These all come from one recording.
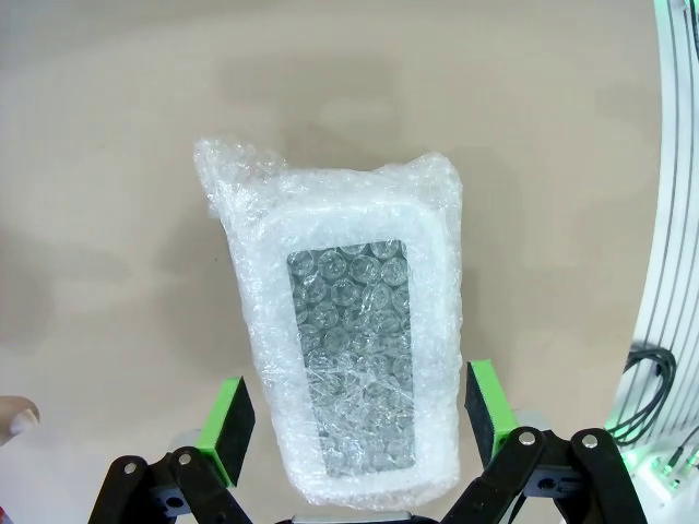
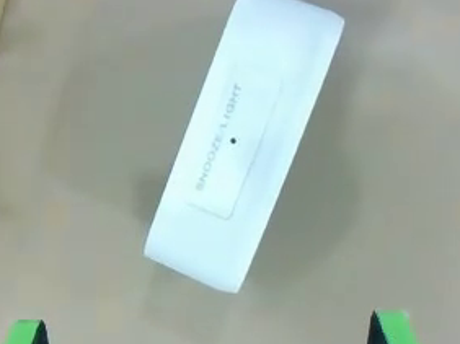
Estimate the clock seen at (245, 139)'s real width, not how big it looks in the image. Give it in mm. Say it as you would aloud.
Forty-six millimetres
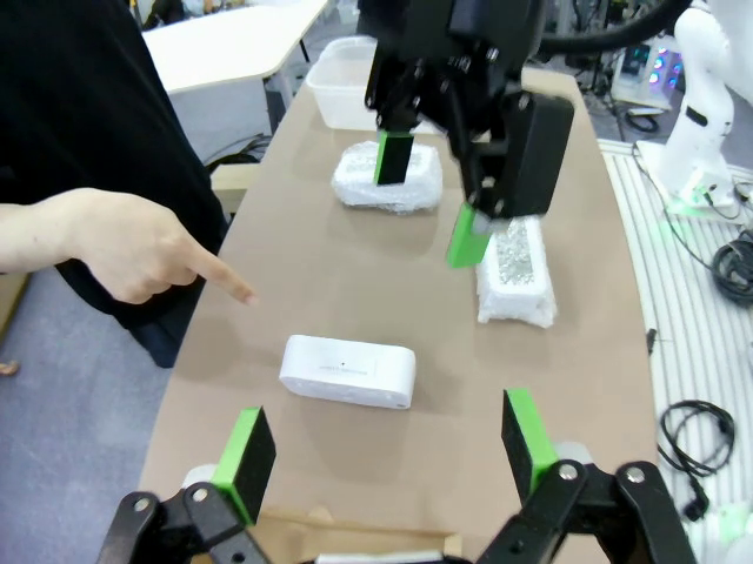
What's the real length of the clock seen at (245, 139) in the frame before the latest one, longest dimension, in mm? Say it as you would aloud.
One hundred twenty-nine millimetres
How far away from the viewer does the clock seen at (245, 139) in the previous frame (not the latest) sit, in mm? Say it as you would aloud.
Two hundred forty-nine millimetres
